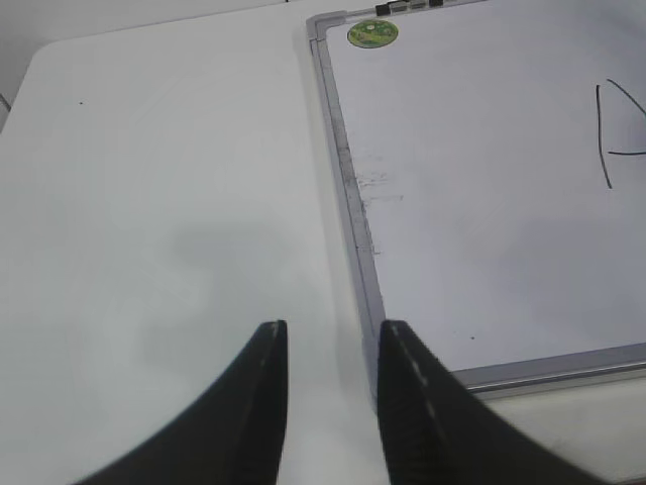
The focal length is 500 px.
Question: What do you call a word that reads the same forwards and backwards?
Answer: A palindrome

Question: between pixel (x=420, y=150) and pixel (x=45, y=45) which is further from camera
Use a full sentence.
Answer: Checking pixel (x=420, y=150) against pixel (x=45, y=45), the farther from the camera turns out to be pixel (x=45, y=45).

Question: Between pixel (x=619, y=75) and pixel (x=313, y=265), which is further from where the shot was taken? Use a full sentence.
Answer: In terms of distance to the camera, between pixel (x=313, y=265) and pixel (x=619, y=75) the larger belongs to pixel (x=619, y=75).

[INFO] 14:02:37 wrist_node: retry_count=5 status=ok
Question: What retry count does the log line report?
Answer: The log line reports a retry count of 5.

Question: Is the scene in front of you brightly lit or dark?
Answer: Brightly lit

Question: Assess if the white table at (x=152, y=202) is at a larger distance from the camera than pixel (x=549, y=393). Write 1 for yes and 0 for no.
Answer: 1

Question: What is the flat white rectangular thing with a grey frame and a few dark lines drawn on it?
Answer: A whiteboard

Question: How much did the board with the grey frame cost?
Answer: I can't tell its price from the photo.

